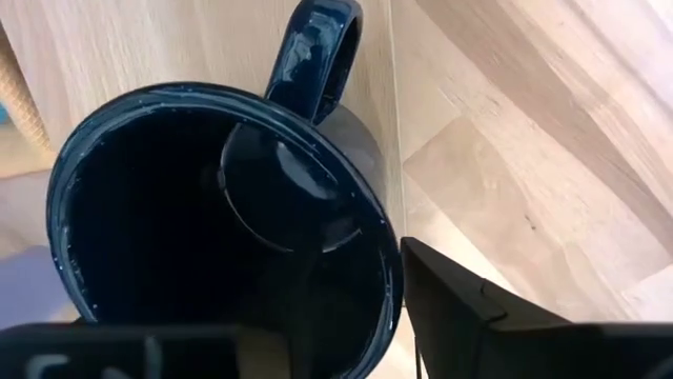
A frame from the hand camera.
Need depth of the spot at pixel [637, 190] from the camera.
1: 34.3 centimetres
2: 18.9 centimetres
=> 2
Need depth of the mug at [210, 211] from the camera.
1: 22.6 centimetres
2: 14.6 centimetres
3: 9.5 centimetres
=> 2
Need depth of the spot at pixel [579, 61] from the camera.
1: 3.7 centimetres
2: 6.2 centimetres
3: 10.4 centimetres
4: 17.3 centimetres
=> 4
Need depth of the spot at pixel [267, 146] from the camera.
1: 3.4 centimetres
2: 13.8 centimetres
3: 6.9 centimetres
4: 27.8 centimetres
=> 2
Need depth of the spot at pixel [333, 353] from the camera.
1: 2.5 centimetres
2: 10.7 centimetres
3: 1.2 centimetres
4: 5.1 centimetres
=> 2
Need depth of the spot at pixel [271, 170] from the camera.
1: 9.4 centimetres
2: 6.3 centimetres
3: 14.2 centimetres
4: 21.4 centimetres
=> 3
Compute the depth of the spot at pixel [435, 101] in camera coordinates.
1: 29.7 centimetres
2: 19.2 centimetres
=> 2
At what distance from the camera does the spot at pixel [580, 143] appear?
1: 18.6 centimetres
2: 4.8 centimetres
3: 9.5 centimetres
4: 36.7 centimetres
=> 1
